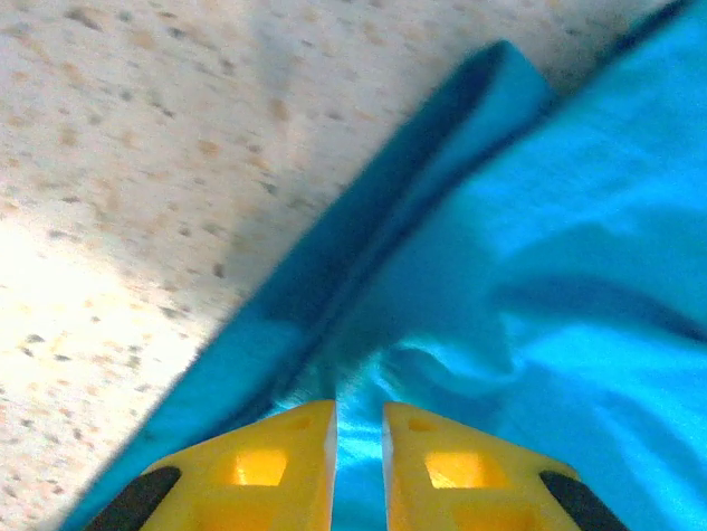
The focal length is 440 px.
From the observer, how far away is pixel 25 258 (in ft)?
0.30

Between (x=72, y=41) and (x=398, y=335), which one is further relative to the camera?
(x=398, y=335)

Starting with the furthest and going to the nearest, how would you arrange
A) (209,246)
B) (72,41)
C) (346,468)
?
(346,468), (209,246), (72,41)

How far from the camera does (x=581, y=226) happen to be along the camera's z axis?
4.54 inches

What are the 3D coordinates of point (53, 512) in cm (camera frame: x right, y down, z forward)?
(-8.2, 6.7, 11.7)

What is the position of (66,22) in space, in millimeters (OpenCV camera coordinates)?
(-53, -45, 80)

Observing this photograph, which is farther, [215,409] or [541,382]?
[541,382]

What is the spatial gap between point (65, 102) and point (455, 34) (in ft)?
0.28

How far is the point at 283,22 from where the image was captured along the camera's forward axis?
8.9 cm

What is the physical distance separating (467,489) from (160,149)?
85 mm

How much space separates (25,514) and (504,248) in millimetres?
144

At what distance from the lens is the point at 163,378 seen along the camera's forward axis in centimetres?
11.1

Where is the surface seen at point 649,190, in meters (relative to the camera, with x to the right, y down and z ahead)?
(0.079, -0.020, 0.116)

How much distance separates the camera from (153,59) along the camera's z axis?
86 mm

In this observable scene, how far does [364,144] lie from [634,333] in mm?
99

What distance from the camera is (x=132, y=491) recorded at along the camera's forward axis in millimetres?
58

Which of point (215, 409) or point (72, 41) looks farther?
point (215, 409)

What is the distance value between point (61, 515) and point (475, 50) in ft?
0.53

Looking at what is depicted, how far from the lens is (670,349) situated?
13.5cm

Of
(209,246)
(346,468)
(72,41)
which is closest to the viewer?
(72,41)

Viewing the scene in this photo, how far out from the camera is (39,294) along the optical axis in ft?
0.32

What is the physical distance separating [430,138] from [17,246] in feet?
0.31

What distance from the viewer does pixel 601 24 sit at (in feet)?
0.35
